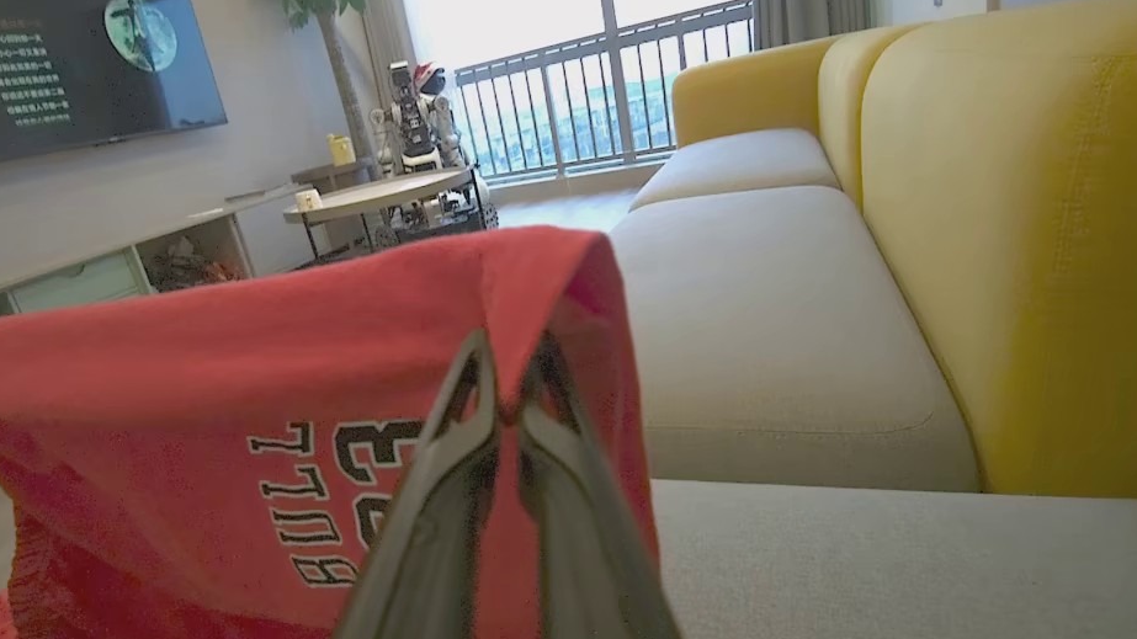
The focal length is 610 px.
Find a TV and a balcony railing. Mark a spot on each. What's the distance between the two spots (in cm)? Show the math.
TV: at (53, 57), depth ≈ 208.9 cm
Balcony railing: at (546, 122), depth ≈ 362.9 cm
Difference in the image plane ≈ 183.6 cm
Depth difference = 362.9 - 208.9 = 154.0 cm
Total distance = √(difference in the image plane² + depth difference²) = √(183.6² + 154.0²) = 239.6 cm
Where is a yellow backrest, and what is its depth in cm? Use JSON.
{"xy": [1077, 122], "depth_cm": 40.7}
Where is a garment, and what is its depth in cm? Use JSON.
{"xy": [245, 368], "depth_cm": 13.9}
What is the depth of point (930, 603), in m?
0.334
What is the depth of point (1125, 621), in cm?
29.6
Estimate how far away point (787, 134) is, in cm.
204.8
